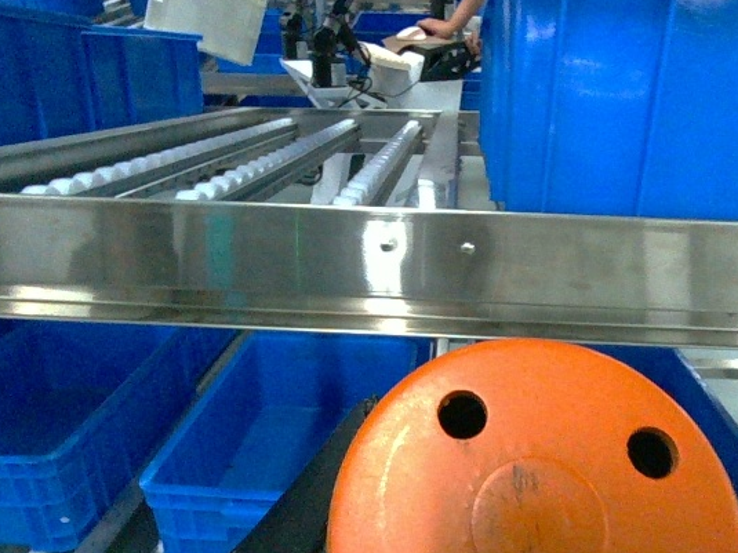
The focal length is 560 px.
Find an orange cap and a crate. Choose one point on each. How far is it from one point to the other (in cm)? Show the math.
Orange cap: at (526, 475), depth ≈ 6.5 cm
Crate: at (280, 396), depth ≈ 108.5 cm
Offset in the image plane ≈ 36.2 cm
Depth offset = 108.5 - 6.5 = 102.0 cm
Distance = √(offset in the image plane² + depth offset²) = √(36.2² + 102.0²) = 108.2 cm
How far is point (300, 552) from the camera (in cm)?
6.4
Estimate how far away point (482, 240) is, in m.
0.384
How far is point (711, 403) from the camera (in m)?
0.891
